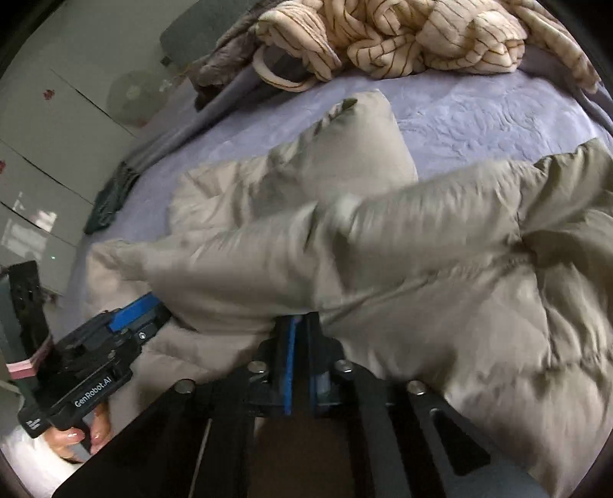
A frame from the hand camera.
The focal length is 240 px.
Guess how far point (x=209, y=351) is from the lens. 12.1 cm.
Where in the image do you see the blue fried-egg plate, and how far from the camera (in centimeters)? This image doesn't seem to have a blue fried-egg plate in it.
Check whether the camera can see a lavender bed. Yes.
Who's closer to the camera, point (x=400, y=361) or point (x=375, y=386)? Point (x=375, y=386).
